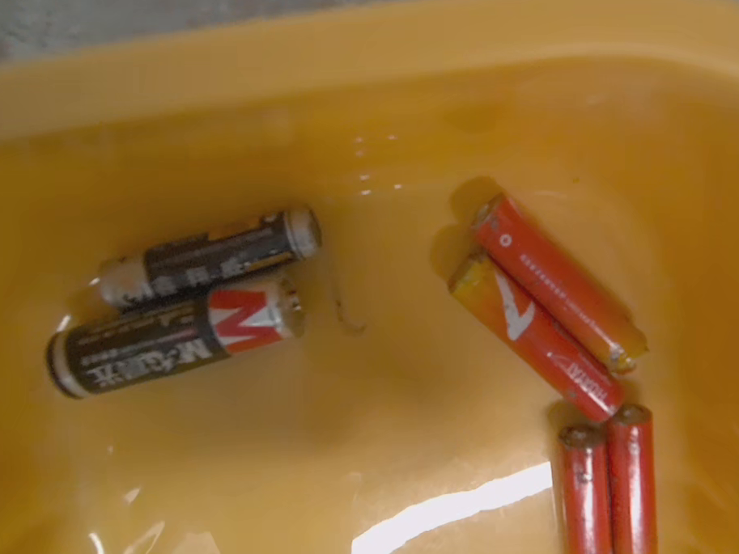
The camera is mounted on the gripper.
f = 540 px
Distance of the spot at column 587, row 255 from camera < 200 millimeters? Yes
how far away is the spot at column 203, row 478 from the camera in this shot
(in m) 0.123 meters
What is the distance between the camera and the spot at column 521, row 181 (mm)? 104 millimeters
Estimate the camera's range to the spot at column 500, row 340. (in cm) 11.0 centimeters
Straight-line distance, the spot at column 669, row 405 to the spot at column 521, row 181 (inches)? 2.2 inches
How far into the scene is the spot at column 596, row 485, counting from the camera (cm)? 11.1 centimeters
